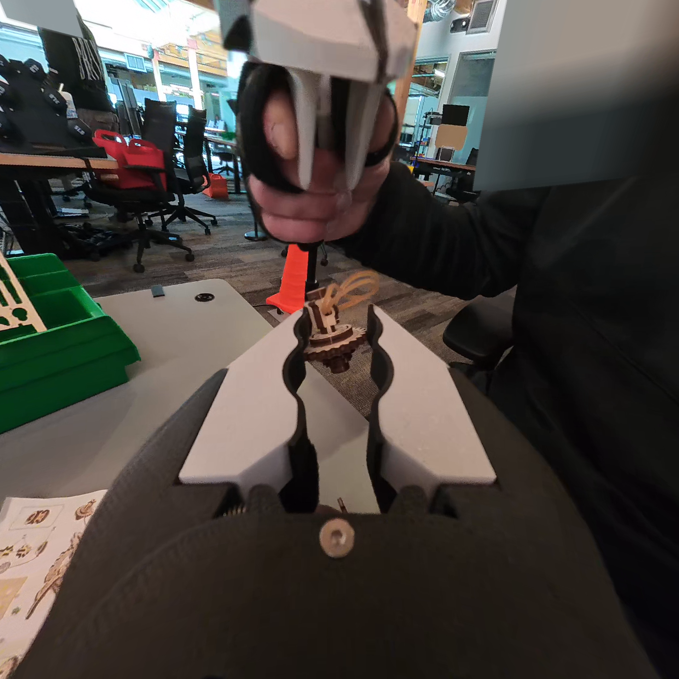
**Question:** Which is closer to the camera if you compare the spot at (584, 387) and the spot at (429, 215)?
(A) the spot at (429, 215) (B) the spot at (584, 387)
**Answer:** (B) the spot at (584, 387)

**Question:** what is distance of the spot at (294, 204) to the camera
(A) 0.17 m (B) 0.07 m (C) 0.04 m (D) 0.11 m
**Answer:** (A) 0.17 m

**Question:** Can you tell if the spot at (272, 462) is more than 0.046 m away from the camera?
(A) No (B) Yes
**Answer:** (B) Yes

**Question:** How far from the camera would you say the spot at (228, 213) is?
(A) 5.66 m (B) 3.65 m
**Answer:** (B) 3.65 m

